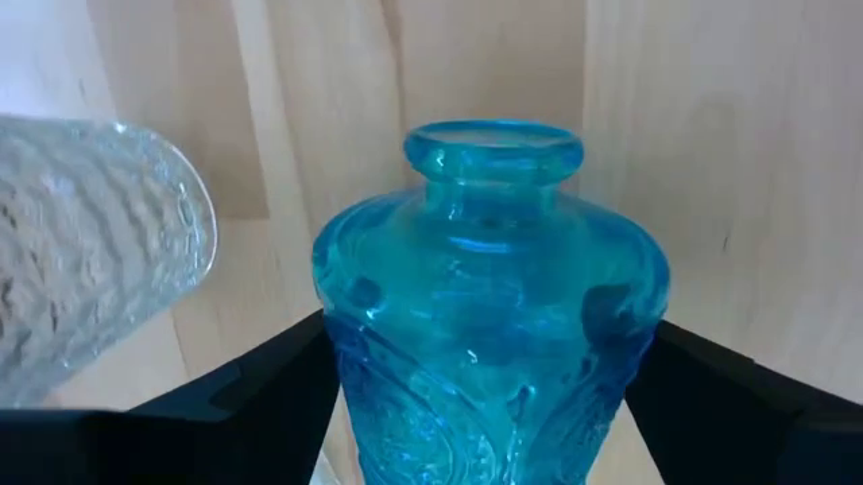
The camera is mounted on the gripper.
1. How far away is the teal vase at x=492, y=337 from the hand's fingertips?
Roughly 3.9 centimeters.
